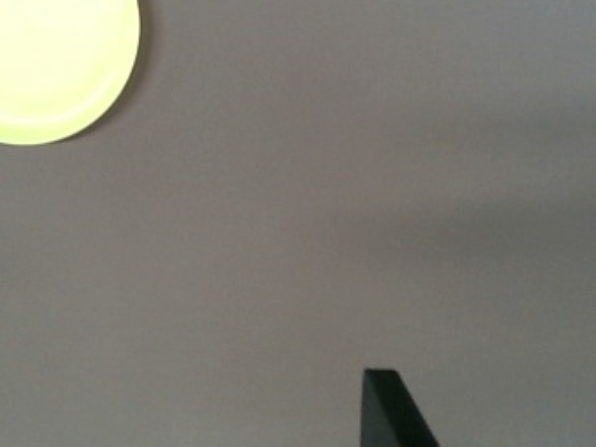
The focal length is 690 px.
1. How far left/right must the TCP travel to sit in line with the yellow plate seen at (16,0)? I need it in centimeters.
left by 13.4 cm
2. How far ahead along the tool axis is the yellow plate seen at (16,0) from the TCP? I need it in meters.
0.374 m
